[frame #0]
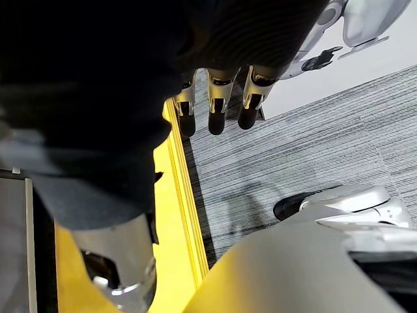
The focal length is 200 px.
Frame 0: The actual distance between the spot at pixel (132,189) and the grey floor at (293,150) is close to 0.589 m.
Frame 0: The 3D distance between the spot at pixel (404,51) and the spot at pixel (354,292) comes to 0.641 m.
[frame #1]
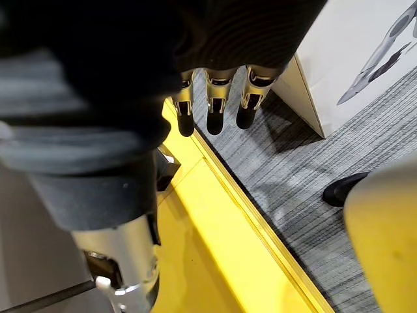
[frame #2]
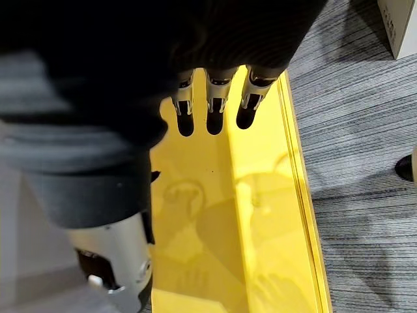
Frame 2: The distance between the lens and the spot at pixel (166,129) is 0.070 m.
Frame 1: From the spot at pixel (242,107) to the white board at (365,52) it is 0.262 m.
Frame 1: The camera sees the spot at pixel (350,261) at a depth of 0.493 m.
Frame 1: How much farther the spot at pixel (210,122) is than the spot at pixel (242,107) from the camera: 0.025 m.
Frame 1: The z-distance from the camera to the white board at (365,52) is 0.274 m.
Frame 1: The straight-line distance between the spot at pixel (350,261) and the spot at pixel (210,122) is 0.562 m.
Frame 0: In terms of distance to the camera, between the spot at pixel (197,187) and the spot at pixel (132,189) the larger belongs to the spot at pixel (197,187).
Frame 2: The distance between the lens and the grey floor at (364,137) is 0.503 m.
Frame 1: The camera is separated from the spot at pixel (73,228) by 0.070 m.
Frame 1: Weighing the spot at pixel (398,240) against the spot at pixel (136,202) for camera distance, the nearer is the spot at pixel (136,202).
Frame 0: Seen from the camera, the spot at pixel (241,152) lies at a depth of 0.638 m.
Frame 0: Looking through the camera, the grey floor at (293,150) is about 0.576 m away.
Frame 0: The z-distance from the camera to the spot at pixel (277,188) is 0.579 m.
